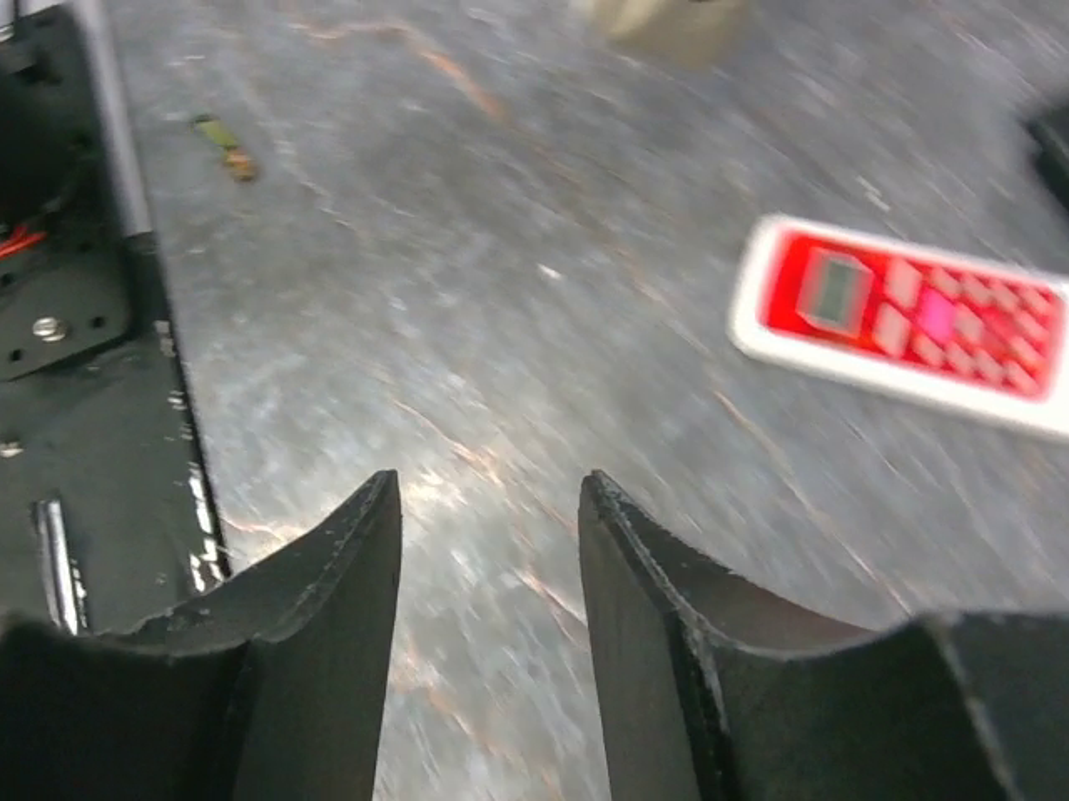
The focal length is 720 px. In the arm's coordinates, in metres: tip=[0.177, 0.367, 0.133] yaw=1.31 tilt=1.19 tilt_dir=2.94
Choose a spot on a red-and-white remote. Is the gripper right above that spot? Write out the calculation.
Red-and-white remote: at (981, 337)
Spot straight below the gripper: (540, 547)
Error right in the picture ≈ 0.155 m
Error up in the picture ≈ 0.066 m
Picture right, in the arm's axes = (cos(yaw), sin(yaw)) = (cos(1.31), sin(1.31)) = (0.258, 0.966)
Picture up, in the arm's axes = (-sin(yaw), cos(yaw)) = (-0.966, 0.258)
Move = error right × picture right + error up × picture up = 0.155 × (0.258, 0.966) + 0.066 × (-0.966, 0.258) = (-0.024, 0.167) m
Goal = tip + move = (0.177, 0.367) + (-0.024, 0.167) = (0.153, 0.534) m
Distance to move = √((-0.024)² + 0.167²) = 0.169 m
Lined up (within 0.02 m)? 0.169 ≥ 0.02, so no
